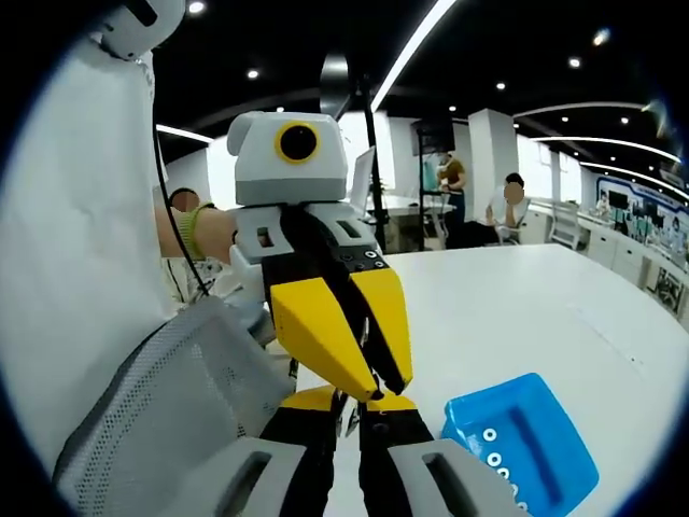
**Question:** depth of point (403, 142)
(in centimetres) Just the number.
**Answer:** 373.6

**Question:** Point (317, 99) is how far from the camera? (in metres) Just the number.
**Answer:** 2.936

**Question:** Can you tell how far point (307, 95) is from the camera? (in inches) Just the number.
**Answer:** 107.7

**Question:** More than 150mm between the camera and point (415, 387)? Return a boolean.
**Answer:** true

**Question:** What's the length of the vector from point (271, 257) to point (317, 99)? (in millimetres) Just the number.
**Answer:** 4125

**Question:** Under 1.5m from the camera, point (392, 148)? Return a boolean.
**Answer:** false

